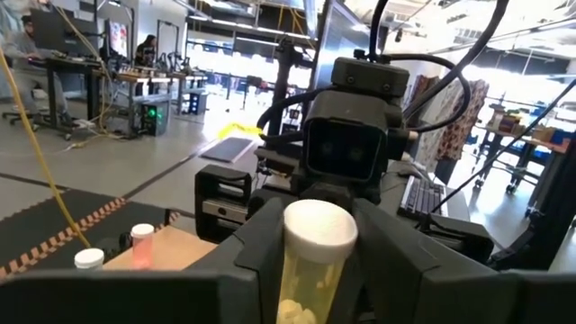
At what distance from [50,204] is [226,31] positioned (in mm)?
4181

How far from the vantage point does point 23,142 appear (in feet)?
10.40

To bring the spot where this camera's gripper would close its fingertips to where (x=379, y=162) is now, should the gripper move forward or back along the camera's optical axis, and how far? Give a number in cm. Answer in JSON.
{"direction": "forward", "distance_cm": 7.3}

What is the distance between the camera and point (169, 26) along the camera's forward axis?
4.99 m

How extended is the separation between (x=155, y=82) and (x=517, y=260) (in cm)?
508.6

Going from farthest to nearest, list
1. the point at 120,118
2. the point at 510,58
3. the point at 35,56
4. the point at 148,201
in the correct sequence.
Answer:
1. the point at 510,58
2. the point at 120,118
3. the point at 35,56
4. the point at 148,201

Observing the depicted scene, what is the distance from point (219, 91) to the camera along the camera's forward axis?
18.516 ft

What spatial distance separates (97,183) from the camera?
2.66 metres

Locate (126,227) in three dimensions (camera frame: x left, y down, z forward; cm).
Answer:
(120.4, 45.6, 212.7)

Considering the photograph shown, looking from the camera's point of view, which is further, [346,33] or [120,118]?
[120,118]

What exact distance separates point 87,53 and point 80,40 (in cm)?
16.0

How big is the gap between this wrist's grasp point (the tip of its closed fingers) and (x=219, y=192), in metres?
0.11

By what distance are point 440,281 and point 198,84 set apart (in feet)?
19.63

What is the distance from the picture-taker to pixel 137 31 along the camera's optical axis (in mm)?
4608

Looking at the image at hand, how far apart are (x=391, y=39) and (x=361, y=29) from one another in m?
4.60

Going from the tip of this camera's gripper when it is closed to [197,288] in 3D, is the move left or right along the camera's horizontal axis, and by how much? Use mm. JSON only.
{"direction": "left", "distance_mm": 21}

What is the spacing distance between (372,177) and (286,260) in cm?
11.0

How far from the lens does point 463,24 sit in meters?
4.71

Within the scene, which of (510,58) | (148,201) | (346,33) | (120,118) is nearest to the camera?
(346,33)

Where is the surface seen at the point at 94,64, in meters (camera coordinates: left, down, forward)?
(2.474, -1.276, 3.653)

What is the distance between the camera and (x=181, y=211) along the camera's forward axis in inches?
97.01

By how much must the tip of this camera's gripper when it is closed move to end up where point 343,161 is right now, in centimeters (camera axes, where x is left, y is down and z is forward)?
(-2.4, -2.1, 7.8)

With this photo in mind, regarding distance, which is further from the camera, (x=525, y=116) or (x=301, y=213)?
(x=525, y=116)

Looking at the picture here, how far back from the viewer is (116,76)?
3.87 meters

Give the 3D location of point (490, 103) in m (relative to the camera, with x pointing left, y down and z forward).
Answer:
(-3.395, -1.056, 4.911)

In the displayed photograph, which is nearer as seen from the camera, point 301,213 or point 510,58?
point 301,213

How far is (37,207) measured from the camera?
84.31 inches
